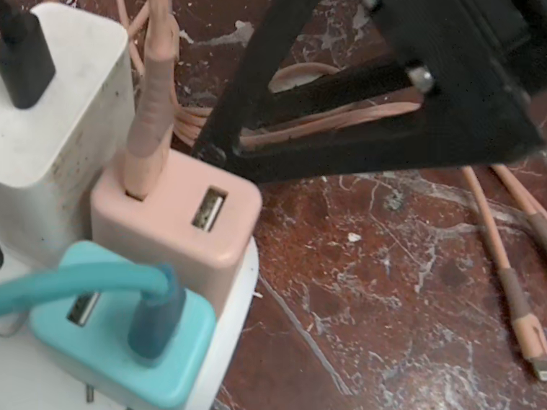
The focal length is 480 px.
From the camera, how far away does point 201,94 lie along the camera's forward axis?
0.768 ft

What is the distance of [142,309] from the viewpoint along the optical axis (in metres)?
0.084

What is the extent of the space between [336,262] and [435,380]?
51 millimetres

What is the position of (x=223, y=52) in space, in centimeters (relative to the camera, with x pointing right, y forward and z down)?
(-2.7, 24.9, -7.1)

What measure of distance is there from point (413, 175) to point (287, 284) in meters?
0.075

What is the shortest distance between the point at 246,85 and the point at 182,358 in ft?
0.226

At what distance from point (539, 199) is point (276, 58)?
0.159 metres

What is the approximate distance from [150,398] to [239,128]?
0.074 metres

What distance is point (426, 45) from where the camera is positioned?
0.381 ft

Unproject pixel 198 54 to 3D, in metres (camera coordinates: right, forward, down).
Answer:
(-0.038, 0.245, -0.070)

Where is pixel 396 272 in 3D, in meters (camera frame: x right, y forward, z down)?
(0.045, 0.214, 0.025)

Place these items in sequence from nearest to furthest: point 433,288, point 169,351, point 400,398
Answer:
point 169,351, point 400,398, point 433,288

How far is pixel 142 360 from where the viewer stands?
9.9 cm

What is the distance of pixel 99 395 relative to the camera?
137mm

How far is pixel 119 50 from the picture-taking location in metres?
0.124

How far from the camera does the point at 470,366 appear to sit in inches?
8.00

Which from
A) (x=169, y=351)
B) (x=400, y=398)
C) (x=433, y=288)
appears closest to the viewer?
(x=169, y=351)

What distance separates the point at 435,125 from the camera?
12.4 cm

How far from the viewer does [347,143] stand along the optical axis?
0.442ft

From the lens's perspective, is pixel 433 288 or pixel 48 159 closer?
pixel 48 159

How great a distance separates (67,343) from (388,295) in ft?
0.455

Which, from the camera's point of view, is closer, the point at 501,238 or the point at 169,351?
the point at 169,351

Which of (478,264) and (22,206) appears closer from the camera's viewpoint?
(22,206)
